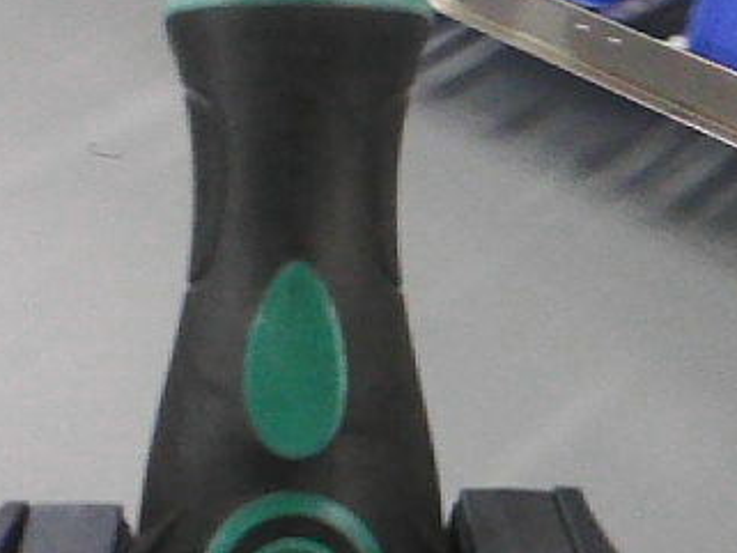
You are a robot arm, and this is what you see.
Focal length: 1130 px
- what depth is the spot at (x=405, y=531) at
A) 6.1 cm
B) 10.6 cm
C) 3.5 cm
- B
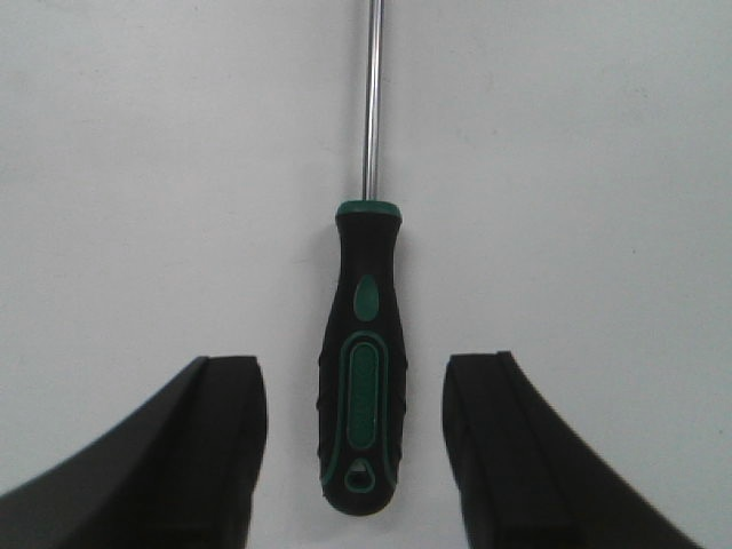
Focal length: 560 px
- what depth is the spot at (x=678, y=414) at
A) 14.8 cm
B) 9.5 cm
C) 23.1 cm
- C
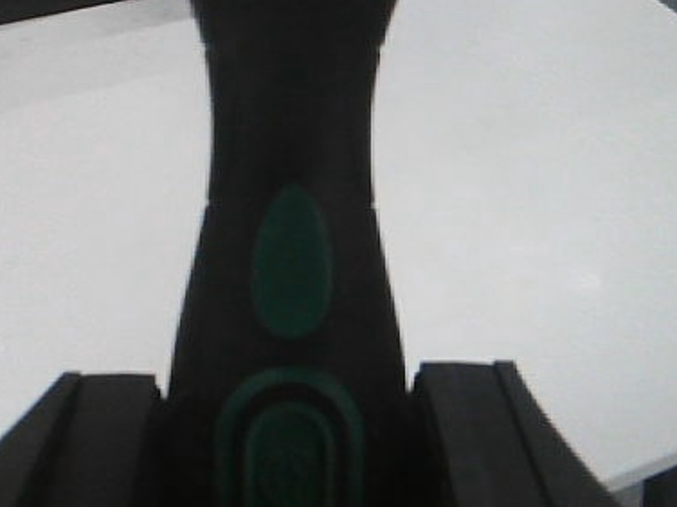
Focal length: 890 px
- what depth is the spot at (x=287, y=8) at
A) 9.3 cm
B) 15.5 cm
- A
